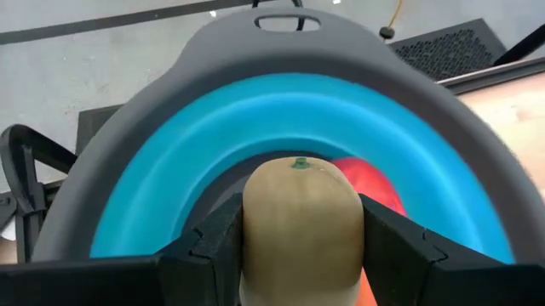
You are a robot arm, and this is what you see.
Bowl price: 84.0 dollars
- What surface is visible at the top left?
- It is a plain, light grey surface with a dark strip across it.
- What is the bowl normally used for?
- Holding food or other items
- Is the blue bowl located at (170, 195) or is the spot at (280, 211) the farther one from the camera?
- The blue bowl located at (170, 195)
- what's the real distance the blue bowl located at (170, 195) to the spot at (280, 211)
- 6.9 cm
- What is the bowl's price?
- The bowl's price is 84.0 dollars.
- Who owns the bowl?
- Can't tell from the photo
